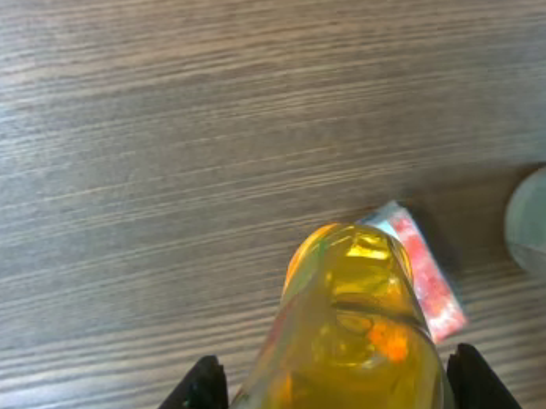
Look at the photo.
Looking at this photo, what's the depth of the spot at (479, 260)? 11.1 inches.
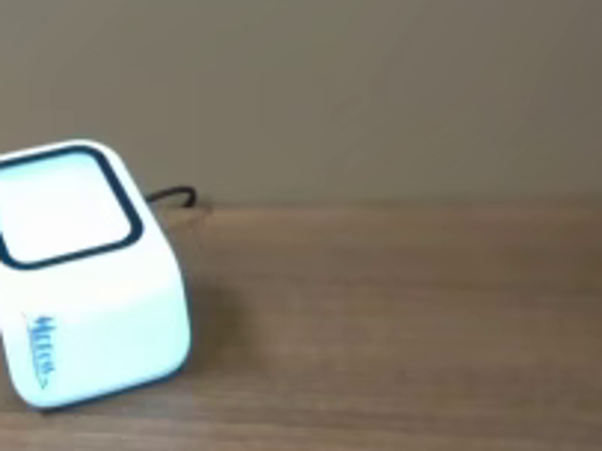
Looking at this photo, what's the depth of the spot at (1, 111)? 24.2 inches.
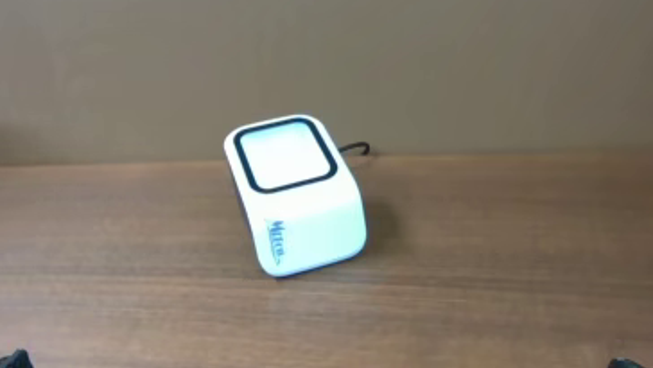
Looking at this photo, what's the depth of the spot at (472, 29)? 22.0 inches.
